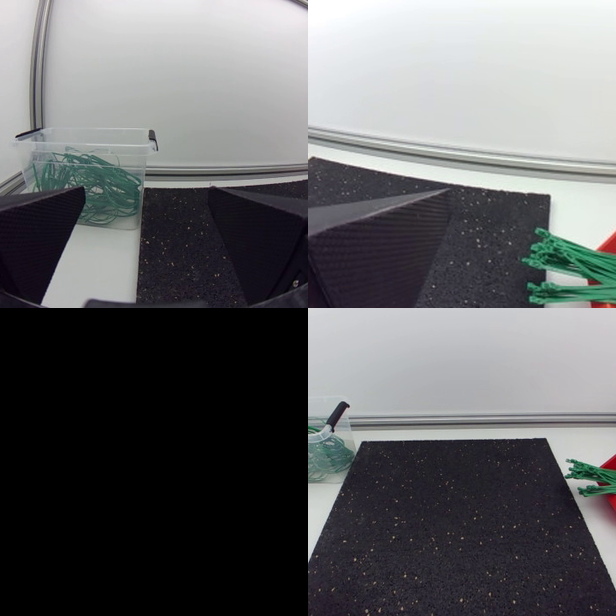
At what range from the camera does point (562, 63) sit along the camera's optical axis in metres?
0.551

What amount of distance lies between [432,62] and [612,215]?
1.632ft

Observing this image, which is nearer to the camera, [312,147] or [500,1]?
[500,1]

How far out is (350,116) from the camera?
784 mm

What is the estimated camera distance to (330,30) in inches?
27.12

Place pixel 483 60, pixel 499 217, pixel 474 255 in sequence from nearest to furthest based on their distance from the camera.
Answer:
pixel 474 255 → pixel 499 217 → pixel 483 60

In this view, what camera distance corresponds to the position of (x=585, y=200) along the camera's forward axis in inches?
21.30

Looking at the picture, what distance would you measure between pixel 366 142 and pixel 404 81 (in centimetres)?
19.0

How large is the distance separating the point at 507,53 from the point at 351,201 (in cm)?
43.6

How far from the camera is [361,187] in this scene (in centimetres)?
59.3

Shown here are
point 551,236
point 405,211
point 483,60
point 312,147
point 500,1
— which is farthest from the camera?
point 312,147

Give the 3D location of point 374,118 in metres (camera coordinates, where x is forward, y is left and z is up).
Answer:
(0.759, 0.238, 0.086)

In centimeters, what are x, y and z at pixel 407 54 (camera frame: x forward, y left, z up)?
(64.9, 13.4, 22.2)

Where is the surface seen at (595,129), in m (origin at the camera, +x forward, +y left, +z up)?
(0.590, -0.290, 0.051)

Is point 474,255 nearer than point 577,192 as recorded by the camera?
Yes

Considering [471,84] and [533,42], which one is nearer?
[533,42]

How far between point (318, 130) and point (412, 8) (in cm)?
45.5

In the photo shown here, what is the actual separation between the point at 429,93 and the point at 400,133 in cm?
14.4

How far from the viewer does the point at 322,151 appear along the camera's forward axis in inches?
30.14

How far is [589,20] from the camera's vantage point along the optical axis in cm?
49.4

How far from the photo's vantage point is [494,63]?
1.959 feet

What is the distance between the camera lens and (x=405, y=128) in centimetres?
73.9

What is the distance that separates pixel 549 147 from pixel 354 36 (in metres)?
0.555
